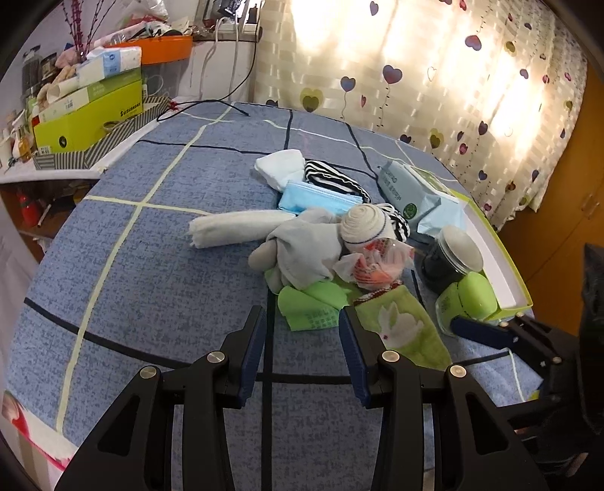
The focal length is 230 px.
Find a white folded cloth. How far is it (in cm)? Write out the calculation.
Pixel: (281, 166)
Edge pixels: (263, 177), (305, 162)
Size in pixels = √((305 − 263)² + (177 − 162)²) = 45 px
Physical size ≈ 5.4 cm
Distance = focal length × physical size ÷ size in pixels = 230 × 5.4 ÷ 45 = 27.6 cm
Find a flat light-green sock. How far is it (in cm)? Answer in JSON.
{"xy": [310, 306], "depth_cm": 17.8}
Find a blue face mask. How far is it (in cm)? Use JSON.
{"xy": [317, 196], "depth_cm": 23.7}
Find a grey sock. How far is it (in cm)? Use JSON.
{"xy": [302, 249], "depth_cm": 17.3}
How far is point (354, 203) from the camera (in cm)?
24.0
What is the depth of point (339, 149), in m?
0.436
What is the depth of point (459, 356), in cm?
19.3
